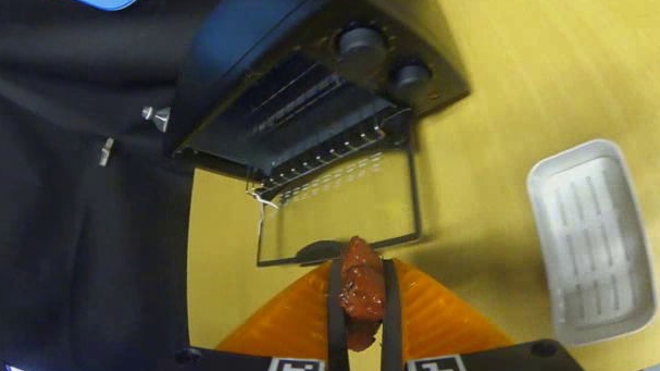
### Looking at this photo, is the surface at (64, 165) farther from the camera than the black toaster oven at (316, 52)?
yes

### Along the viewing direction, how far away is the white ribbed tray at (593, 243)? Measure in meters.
It's about 0.200 m away.

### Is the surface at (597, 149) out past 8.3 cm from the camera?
yes

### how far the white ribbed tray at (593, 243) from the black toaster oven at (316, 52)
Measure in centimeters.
Best guess: 26.2 cm.

